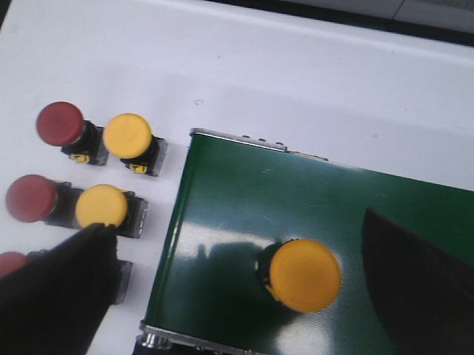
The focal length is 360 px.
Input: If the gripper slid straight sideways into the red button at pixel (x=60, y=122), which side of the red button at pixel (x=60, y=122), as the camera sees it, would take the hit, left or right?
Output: right
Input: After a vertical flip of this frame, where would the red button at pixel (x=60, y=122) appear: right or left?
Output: left
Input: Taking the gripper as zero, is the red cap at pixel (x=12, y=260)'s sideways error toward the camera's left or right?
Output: left
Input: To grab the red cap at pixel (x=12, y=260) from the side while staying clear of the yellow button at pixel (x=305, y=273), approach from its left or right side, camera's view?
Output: left
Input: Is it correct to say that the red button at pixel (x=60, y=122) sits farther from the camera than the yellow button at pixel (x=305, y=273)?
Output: yes
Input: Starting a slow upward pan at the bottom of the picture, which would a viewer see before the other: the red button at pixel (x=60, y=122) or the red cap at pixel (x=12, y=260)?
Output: the red cap
